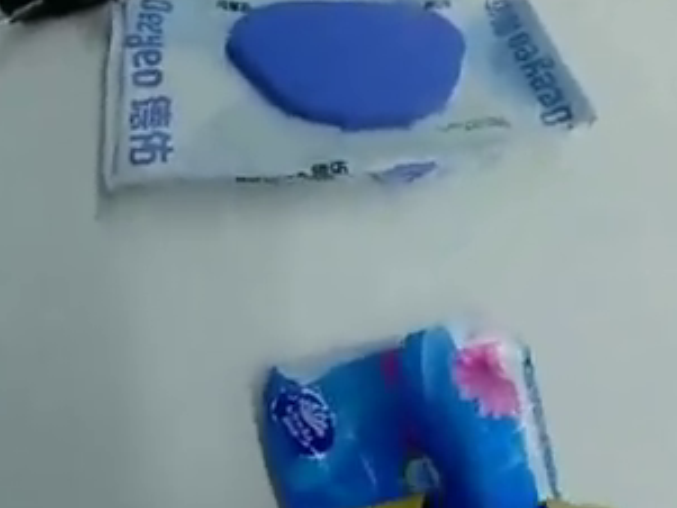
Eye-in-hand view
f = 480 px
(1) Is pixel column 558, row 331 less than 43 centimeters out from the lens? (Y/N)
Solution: Y
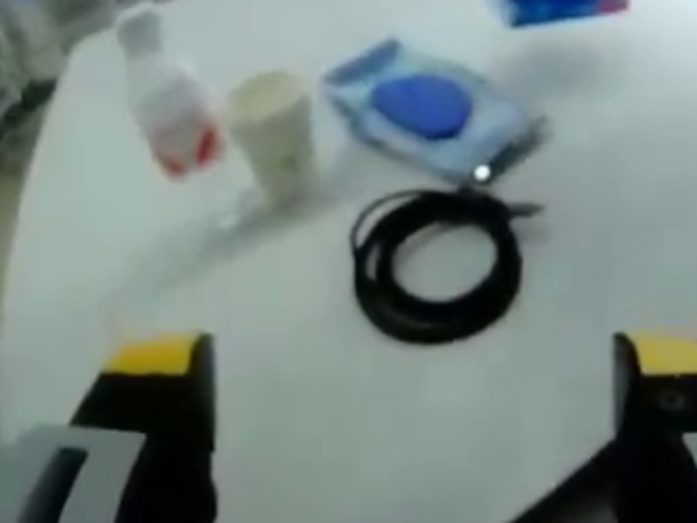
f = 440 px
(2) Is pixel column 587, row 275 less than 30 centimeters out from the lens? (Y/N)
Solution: Y
